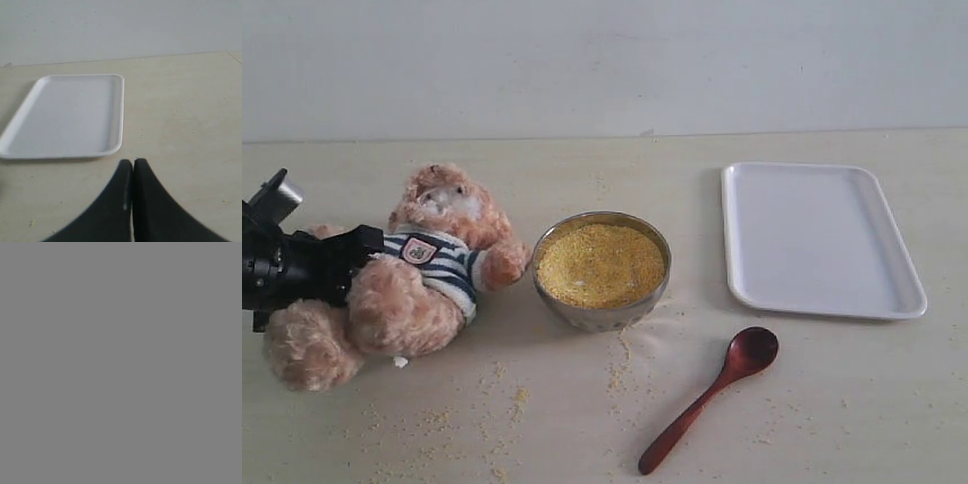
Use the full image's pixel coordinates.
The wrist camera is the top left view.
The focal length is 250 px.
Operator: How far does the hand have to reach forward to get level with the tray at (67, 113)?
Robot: Only counting the approach direction, the tray at (67, 113) is forward of the fingertip plane by 0.333 m.
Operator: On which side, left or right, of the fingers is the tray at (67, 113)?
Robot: To center on the tray at (67, 113), the arm must translate left.
